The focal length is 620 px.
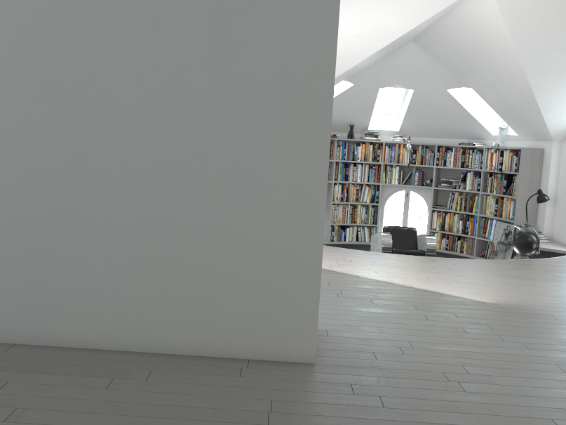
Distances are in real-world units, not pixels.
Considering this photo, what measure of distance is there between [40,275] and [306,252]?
4.78 feet

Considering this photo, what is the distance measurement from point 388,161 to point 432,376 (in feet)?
27.5

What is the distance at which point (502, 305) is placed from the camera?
5090 millimetres

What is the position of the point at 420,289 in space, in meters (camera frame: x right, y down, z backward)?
(1.20, 0.67, -5.49)

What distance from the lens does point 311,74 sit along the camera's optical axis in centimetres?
326

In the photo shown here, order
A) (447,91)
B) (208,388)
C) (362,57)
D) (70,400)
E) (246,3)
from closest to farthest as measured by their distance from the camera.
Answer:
(70,400) → (208,388) → (246,3) → (362,57) → (447,91)

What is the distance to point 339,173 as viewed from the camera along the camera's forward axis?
37.3ft

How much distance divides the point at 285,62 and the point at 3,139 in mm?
1562

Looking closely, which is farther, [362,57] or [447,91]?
[447,91]

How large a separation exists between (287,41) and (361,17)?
375 centimetres

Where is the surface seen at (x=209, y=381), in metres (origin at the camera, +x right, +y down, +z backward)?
(-0.36, 0.83, -3.07)

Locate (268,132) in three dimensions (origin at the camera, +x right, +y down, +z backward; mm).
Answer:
(-75, -424, -3288)

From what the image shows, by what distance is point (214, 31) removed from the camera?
3231 mm

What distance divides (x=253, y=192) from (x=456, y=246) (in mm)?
8478

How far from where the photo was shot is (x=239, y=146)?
3.30 meters

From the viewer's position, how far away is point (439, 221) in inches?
443

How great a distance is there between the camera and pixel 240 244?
11.0 ft

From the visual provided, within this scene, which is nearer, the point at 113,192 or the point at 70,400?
the point at 70,400

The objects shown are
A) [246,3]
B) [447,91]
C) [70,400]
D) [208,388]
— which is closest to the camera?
[70,400]

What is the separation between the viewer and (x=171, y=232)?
334cm

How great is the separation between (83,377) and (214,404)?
695mm

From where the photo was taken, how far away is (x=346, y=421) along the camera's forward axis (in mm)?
2735
